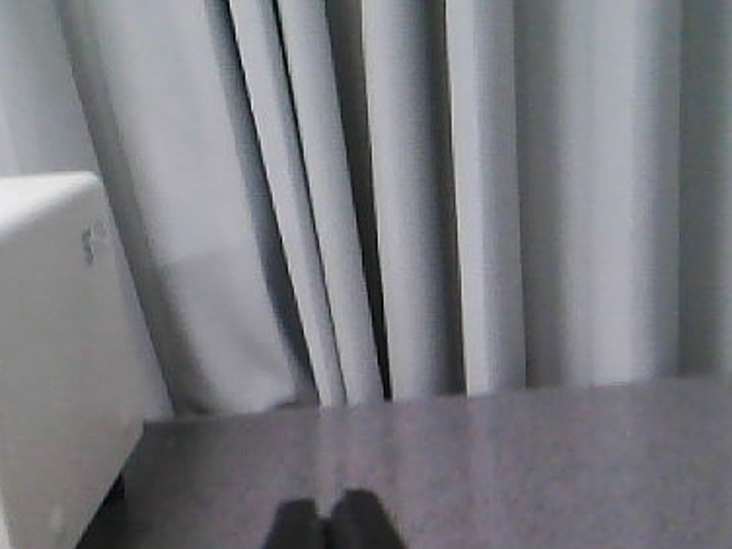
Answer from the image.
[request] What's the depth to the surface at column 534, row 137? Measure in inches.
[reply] about 28.1 inches
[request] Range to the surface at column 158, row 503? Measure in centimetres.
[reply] about 58.4 centimetres
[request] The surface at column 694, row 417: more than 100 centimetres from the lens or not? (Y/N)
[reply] N
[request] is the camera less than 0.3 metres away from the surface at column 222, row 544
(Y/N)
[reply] N
